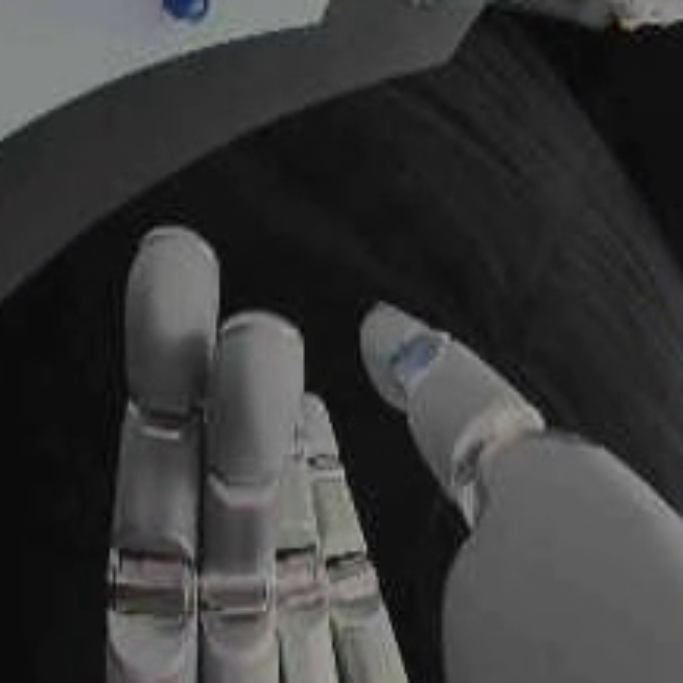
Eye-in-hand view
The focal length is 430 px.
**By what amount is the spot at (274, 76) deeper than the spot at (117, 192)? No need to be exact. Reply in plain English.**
Depth difference is 0.08 meters.

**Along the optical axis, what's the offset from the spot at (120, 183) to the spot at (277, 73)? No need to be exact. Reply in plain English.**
About 0.08 meters.

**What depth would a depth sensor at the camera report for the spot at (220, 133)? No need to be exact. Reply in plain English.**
It's roughly 0.35 meters from the lens.

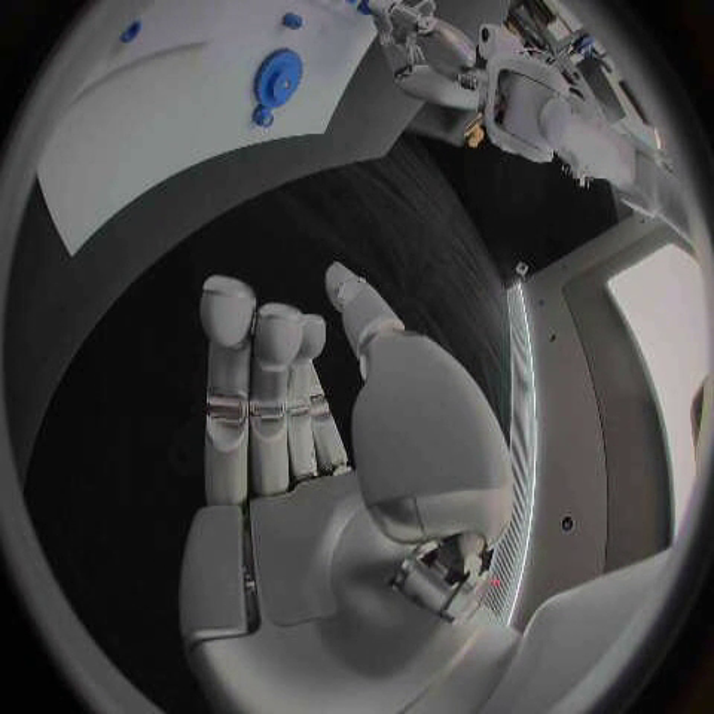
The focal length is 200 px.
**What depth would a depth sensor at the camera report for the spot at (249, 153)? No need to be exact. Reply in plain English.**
It's roughly 0.19 meters from the lens.

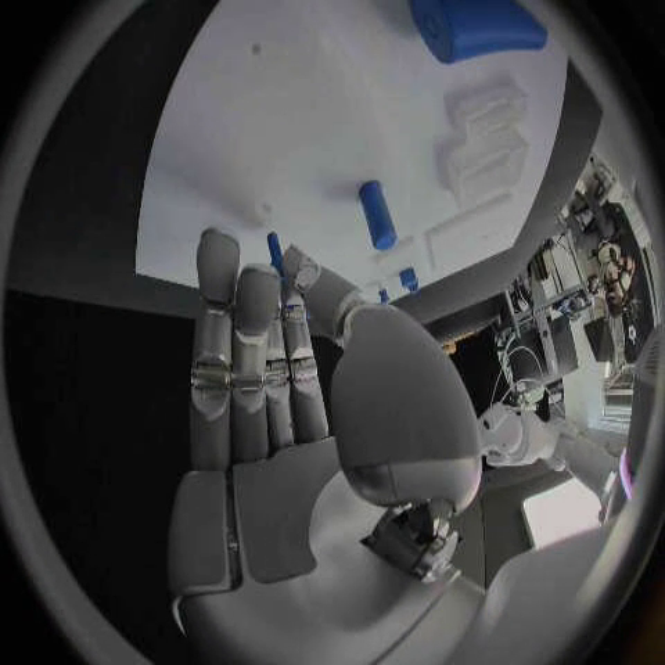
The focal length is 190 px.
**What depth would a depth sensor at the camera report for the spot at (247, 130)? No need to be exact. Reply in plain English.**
It's roughly 0.07 meters from the lens.

